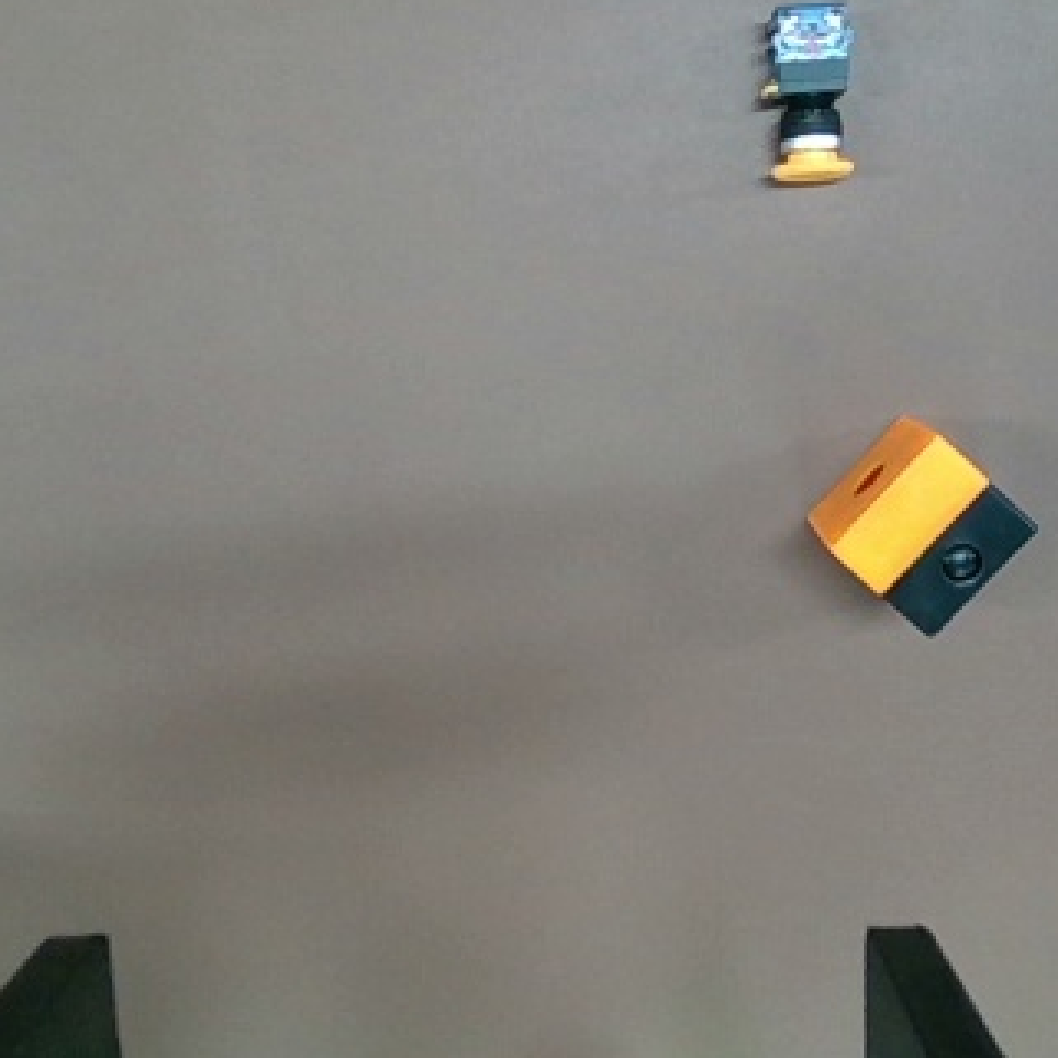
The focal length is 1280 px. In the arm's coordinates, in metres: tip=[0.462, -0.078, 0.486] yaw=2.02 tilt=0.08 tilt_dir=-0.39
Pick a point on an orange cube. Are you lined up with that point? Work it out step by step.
Orange cube: pixel (924, 522)
Where the gripper would land: (599, 445)
Gap right in the picture ≈ 0.148 m
Gap up in the picture ≈ -0.026 m
Picture right, in the arm's axes = (cos(yaw), sin(yaw)) = (cos(2.02), sin(2.02)) = (-0.434, 0.901)
Picture up, in the arm's axes = (-sin(yaw), cos(yaw)) = (-0.901, -0.434)
Move = gap right × picture right + gap up × picture up = 0.148 × (-0.434, 0.901) + (-0.026) × (-0.901, -0.434) = (-0.041, 0.145) m
Goal = tip + move = (0.462, -0.078) + (-0.041, 0.145) = (0.421, 0.067) m
Distance to move = √((-0.041)² + 0.145²) = 0.151 m
Lined up (within 0.02 m)? 0.151 ≥ 0.02, so no
